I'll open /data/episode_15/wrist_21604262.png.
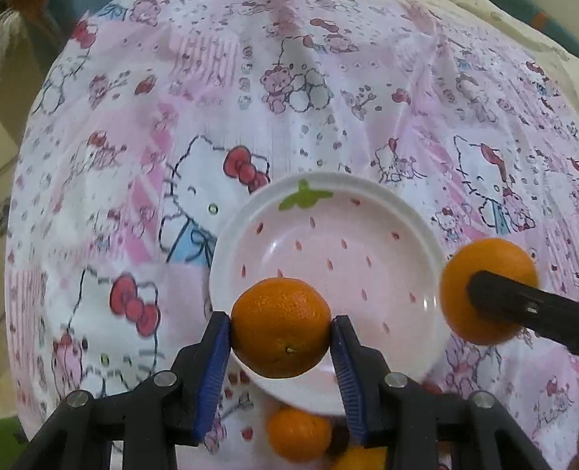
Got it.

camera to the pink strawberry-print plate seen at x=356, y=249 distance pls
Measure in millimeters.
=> 263
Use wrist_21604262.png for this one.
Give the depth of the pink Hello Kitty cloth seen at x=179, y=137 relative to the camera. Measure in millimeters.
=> 266
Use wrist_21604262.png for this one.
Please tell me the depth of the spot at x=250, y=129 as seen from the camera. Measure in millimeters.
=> 295
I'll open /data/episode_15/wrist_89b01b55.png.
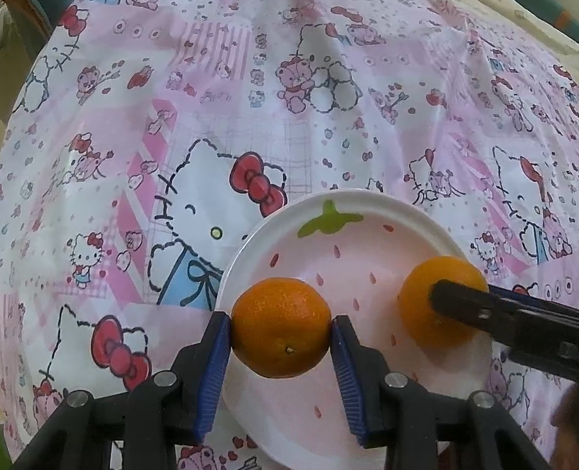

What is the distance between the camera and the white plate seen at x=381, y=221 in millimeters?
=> 220
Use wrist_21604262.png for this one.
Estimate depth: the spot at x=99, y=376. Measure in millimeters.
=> 164
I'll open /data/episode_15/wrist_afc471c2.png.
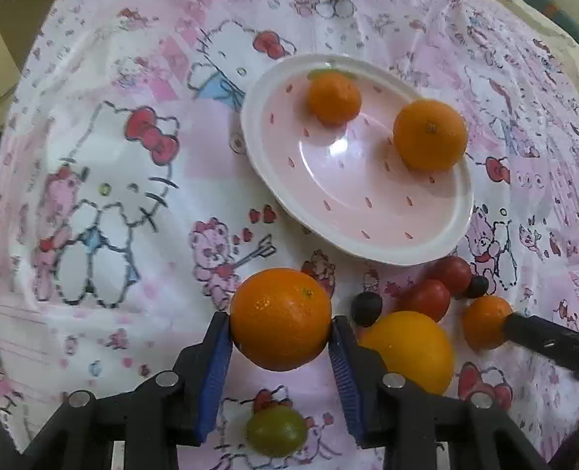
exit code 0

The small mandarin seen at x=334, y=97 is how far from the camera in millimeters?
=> 214
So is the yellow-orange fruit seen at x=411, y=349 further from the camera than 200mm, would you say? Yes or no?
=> No
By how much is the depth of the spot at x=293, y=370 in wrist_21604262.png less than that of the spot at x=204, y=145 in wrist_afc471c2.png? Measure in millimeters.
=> 73
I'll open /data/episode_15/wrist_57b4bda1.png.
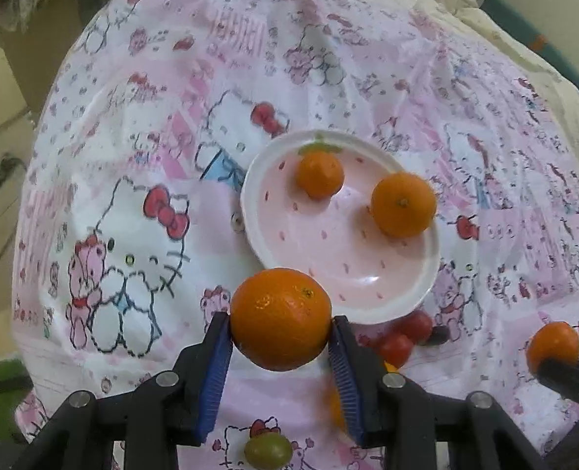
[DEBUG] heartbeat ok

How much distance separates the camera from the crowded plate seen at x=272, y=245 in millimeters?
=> 247
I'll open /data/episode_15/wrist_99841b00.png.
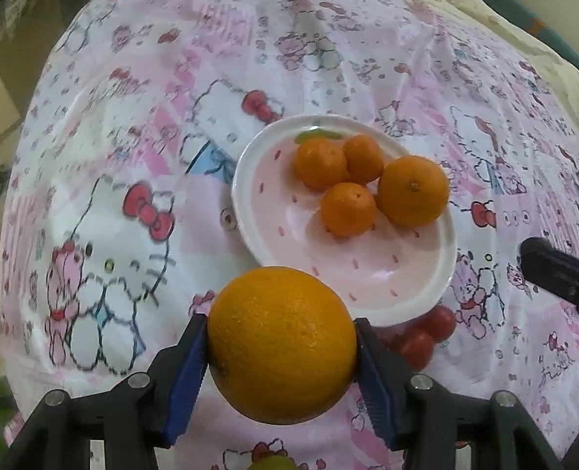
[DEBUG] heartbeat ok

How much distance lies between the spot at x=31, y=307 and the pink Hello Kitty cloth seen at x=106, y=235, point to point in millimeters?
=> 83
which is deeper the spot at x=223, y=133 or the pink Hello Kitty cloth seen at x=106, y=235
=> spot at x=223, y=133
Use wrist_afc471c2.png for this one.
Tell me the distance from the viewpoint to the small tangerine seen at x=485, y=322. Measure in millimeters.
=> 178
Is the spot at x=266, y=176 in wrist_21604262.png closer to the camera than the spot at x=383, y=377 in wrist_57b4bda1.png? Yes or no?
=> No
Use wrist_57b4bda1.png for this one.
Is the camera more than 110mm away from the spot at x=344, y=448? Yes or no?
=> Yes
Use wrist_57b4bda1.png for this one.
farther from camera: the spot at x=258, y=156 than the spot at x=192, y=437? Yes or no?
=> Yes
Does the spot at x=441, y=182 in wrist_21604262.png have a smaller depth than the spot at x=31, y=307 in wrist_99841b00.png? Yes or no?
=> No
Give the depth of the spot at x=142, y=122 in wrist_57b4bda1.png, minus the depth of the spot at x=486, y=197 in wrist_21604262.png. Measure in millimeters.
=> -45
